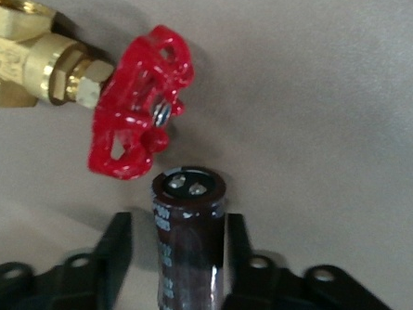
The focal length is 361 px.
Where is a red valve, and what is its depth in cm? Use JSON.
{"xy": [137, 116], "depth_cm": 9.7}
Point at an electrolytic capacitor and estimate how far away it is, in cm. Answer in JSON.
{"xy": [189, 246], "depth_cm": 13.4}
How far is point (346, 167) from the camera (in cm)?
15.4
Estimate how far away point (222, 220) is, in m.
0.140
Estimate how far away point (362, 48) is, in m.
0.136
